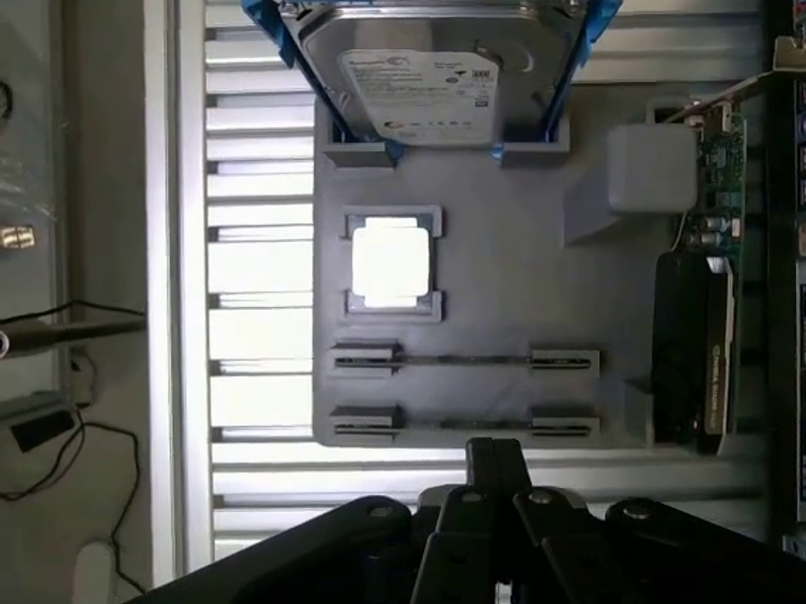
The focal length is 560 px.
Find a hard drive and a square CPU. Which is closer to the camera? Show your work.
Hard drive: at (424, 88), depth: about 23.1 cm
Square CPU: at (389, 263), depth: about 30.7 cm
Compare the depths: 23.1 < 30.7
Closer to the camera: hard drive
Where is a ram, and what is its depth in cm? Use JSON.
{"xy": [467, 359], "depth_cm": 31.7}
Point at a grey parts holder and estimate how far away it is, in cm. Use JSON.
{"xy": [497, 279], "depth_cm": 31.9}
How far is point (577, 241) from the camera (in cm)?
30.2
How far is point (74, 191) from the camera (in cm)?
116.8
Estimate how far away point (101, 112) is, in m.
1.169
